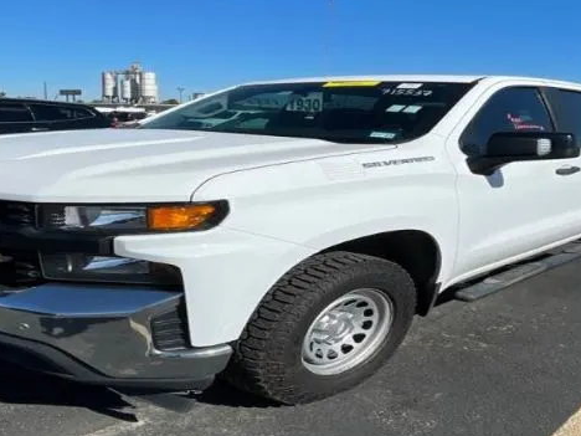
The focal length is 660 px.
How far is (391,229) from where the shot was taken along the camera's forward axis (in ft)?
9.50

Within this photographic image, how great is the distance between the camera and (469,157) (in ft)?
11.2

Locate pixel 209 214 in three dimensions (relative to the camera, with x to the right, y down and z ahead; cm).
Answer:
(-28, -1, 228)

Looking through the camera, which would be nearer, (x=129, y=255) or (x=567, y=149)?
(x=129, y=255)

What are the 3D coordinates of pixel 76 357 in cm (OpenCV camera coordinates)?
(-72, 47, 223)

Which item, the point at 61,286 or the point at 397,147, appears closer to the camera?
the point at 61,286

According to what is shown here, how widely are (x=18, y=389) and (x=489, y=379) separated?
7.31 feet

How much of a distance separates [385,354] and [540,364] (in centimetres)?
91

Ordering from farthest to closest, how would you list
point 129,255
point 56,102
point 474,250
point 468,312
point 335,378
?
point 56,102, point 468,312, point 474,250, point 335,378, point 129,255

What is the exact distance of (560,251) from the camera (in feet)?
15.1

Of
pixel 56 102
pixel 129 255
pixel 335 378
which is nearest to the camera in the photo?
pixel 129 255

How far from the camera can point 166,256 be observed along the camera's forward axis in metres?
2.20

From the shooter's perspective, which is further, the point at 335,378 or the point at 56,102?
the point at 56,102

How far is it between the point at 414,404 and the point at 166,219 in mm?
1480

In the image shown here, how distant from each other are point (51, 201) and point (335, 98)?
2053 millimetres

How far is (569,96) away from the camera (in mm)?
4670

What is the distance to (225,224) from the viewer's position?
230 centimetres

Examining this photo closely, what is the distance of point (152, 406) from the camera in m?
2.90

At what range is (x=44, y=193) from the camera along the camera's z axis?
220cm

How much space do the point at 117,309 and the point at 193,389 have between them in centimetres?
44

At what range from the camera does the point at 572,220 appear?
14.6 ft

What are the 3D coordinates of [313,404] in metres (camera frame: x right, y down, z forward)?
(0.10, 0.82, 2.91)

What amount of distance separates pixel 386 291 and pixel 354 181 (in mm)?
556
